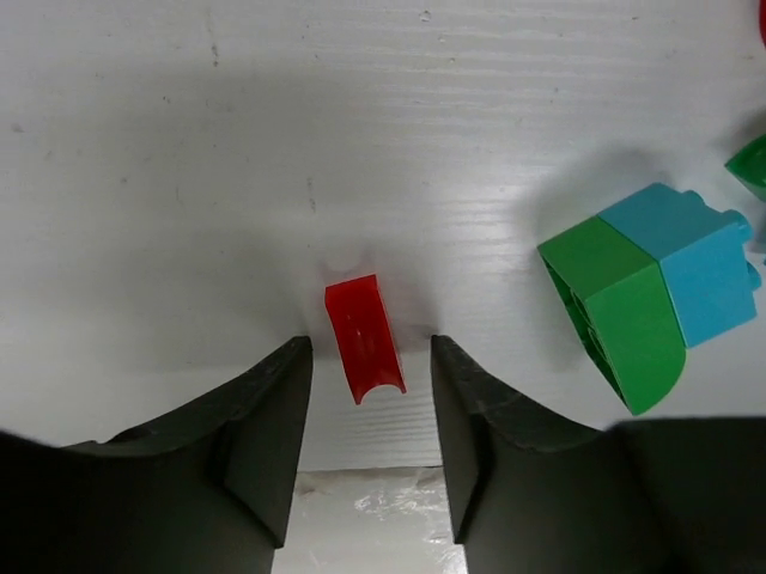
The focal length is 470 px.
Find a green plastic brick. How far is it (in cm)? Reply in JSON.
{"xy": [611, 286], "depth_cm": 11.1}
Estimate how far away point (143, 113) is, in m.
0.114
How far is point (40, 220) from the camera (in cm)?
12.5
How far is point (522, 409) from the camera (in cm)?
8.5
